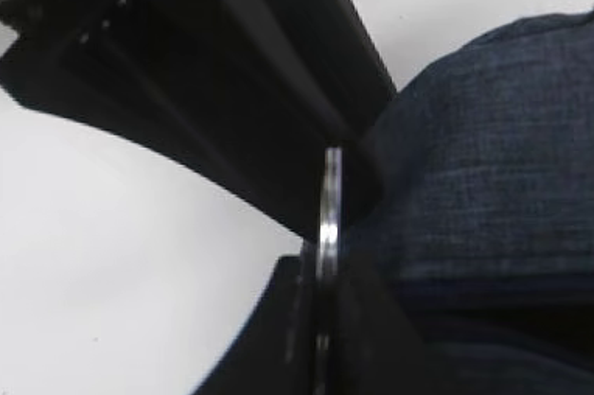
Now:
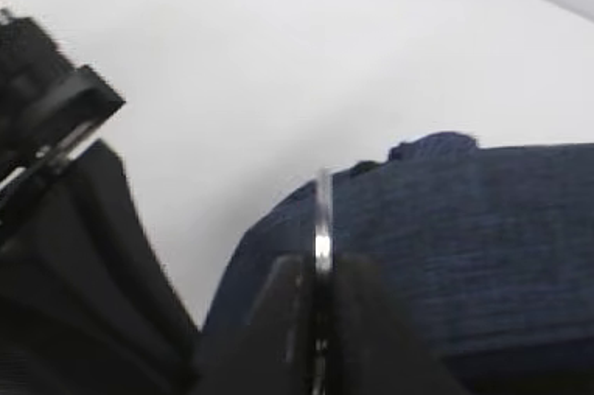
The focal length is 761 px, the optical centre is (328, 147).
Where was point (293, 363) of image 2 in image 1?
on the gripper
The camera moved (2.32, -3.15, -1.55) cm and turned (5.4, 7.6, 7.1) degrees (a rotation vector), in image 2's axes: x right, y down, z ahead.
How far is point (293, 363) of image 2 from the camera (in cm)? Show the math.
In image 1: it moves with the camera, so can't triangulate
Depth by eye ≈ 8.7 cm
